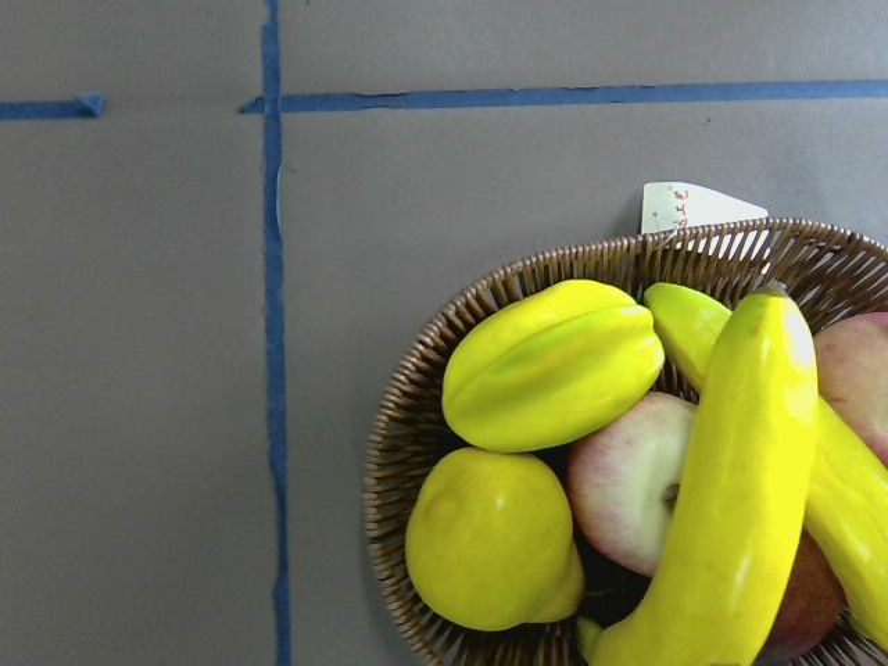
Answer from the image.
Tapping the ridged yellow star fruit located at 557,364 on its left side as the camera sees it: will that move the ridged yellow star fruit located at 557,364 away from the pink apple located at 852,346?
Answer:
No.
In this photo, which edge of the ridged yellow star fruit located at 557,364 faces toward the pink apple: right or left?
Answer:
Right.
